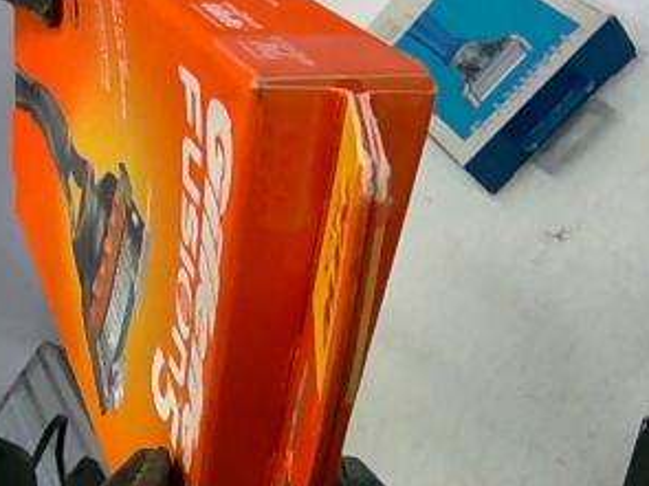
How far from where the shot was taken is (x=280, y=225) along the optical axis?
103 millimetres

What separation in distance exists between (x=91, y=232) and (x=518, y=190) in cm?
38.0

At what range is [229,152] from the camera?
0.10 metres

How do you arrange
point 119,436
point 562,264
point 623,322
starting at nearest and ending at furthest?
1. point 119,436
2. point 623,322
3. point 562,264

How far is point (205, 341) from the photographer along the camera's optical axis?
0.372ft

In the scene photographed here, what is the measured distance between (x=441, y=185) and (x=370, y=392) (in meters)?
0.14

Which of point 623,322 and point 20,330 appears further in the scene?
point 20,330

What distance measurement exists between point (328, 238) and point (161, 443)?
5.9cm

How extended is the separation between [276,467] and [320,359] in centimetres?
2.5

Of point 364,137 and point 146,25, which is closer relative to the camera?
point 364,137

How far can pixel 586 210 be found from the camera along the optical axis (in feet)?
1.61

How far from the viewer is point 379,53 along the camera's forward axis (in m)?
0.11

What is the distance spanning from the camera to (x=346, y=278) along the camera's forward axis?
0.09 metres

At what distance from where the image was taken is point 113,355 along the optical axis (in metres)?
0.17

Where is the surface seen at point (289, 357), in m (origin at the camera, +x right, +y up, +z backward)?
(-0.005, -0.015, -0.111)

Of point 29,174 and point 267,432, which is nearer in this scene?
point 267,432

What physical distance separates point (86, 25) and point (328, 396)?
0.385 feet

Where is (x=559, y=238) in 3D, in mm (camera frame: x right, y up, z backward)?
(129, 1, -494)

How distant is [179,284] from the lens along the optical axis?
0.421 ft

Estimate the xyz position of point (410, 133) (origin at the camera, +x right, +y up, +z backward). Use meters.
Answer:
(0.010, 0.012, -0.103)

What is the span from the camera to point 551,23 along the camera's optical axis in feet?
1.75

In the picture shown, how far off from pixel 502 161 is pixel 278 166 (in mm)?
445

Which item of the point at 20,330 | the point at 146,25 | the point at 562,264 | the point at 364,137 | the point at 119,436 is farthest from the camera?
the point at 20,330
